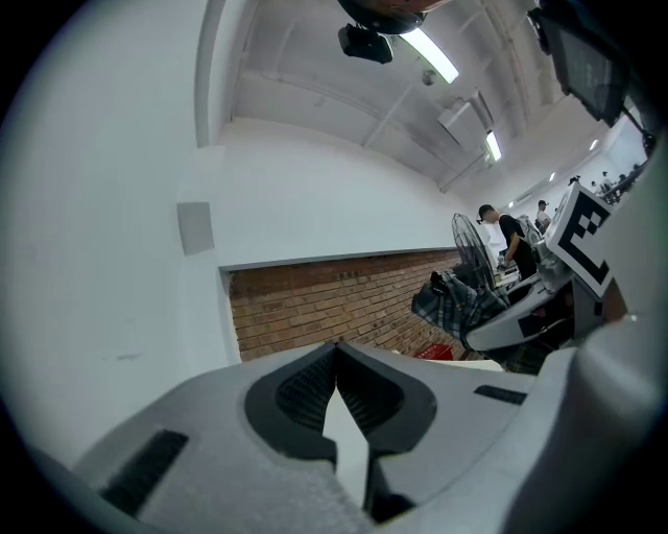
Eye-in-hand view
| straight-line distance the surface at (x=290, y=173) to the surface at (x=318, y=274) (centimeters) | 82.7 |
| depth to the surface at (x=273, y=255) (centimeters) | 81.9 |
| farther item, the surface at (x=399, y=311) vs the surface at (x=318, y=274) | surface at (x=399, y=311) |
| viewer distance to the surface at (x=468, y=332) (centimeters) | 13.4 |
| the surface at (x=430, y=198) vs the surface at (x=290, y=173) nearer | surface at (x=290, y=173) |
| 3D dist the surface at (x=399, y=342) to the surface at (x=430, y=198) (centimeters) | 245.8 |
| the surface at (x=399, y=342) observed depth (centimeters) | 112.7 |
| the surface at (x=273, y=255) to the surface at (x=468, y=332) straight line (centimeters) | 84.3 |
